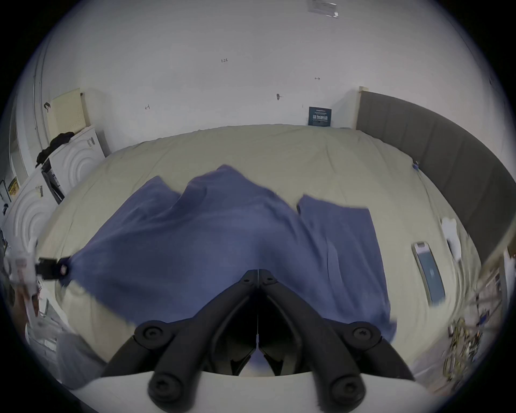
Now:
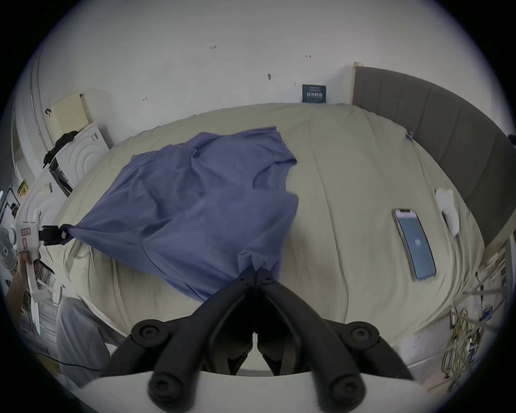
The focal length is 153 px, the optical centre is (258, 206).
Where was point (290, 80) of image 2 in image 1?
[297, 102]
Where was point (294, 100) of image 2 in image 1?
[301, 122]
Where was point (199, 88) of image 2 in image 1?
[205, 101]
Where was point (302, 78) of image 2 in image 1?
[309, 101]
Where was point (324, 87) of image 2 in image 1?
[330, 110]
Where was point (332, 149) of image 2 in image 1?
[355, 183]
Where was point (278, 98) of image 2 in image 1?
[285, 119]
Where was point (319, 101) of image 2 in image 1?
[324, 124]
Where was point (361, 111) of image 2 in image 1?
[368, 138]
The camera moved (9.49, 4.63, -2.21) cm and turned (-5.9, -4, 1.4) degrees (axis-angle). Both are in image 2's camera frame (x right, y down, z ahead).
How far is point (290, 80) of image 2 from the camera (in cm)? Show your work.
Same point in image 1: (297, 102)
Lens distortion: too large to triangulate
Depth ≈ 79.6 cm
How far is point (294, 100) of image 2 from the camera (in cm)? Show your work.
Same point in image 1: (301, 122)
Lens distortion: too large to triangulate
Depth ≈ 89.9 cm
